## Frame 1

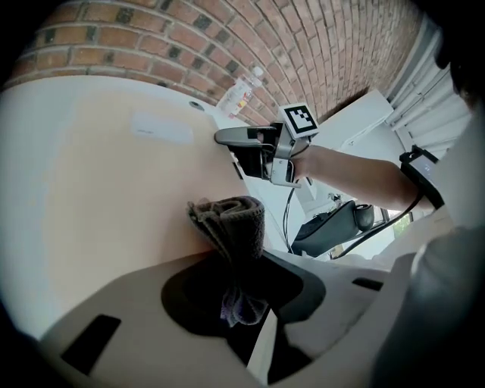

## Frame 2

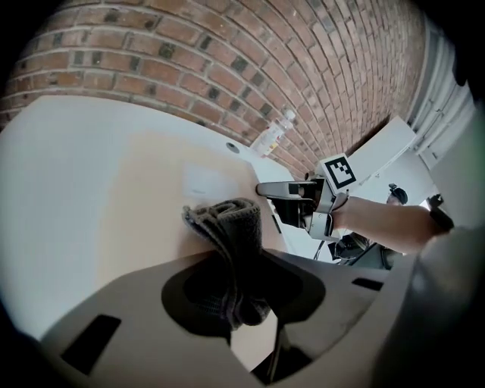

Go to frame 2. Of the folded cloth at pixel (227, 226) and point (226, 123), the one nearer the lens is the folded cloth at pixel (227, 226).
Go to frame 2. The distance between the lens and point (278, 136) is 398 millimetres.
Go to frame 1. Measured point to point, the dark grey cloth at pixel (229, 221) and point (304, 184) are 1171 millimetres apart.
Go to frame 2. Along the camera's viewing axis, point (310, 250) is 362 millimetres out.
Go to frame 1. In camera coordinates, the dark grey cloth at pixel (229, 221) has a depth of 74 millimetres.
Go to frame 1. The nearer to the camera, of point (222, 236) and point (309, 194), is point (222, 236).
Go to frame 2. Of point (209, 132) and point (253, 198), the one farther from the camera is point (209, 132).
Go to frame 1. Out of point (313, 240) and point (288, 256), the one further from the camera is point (313, 240).
